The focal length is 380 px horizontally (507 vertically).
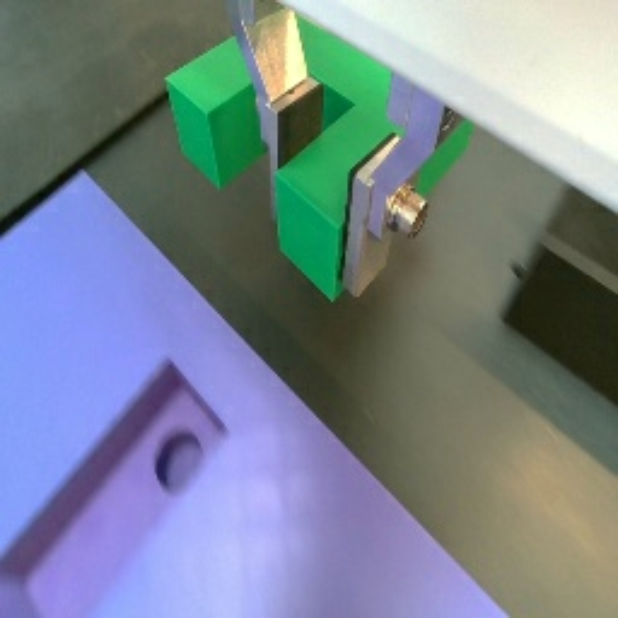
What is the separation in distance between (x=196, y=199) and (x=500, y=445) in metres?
0.21

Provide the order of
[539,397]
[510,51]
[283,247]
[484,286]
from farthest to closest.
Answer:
1. [484,286]
2. [539,397]
3. [283,247]
4. [510,51]

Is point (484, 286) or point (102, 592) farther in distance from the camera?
point (484, 286)

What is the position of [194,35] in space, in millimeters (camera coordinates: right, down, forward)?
(-88, -171, 308)

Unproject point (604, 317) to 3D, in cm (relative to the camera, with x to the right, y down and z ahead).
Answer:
(13.9, 0.2, 17.1)

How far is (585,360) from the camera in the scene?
0.624 ft

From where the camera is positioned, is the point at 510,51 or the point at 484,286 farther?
the point at 484,286

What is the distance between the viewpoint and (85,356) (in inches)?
5.83

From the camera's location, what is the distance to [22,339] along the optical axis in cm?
15.2

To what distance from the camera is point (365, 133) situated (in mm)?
153

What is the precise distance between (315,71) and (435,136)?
0.343ft

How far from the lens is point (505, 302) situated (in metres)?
0.22

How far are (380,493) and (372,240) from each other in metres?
0.07

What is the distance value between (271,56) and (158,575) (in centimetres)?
13.6

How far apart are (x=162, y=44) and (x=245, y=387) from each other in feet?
0.82

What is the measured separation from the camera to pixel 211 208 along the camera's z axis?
0.26 metres

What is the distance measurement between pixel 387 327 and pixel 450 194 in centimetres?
9.4

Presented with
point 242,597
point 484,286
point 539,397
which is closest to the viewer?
point 242,597

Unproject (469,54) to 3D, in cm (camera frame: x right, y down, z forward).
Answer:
(2.9, -3.3, 6.4)

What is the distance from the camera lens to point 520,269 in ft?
0.75

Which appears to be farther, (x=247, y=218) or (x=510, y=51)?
(x=247, y=218)

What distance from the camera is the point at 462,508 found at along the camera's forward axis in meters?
0.17

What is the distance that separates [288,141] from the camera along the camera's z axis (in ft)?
0.48
